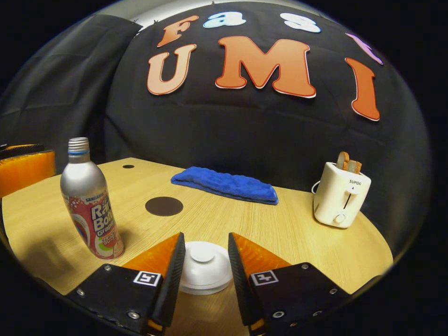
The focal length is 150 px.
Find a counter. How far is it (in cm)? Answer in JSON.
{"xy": [288, 227], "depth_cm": 29.3}
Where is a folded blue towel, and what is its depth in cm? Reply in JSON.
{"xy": [224, 183], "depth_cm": 47.8}
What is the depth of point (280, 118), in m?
0.44
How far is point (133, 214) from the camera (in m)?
0.30
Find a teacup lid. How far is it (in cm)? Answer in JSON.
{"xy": [204, 272], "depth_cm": 11.1}
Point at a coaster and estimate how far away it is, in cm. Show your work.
Pixel: (164, 206)
Opposite edges: (144, 206), (183, 206)
Span in the image = 183 − 144 = 39 px
Actual span ≈ 9.7 cm
Depth = focal length × actual span / span in the image = 150 × 9.7 / 39 = 37.3 cm
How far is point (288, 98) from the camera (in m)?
0.40
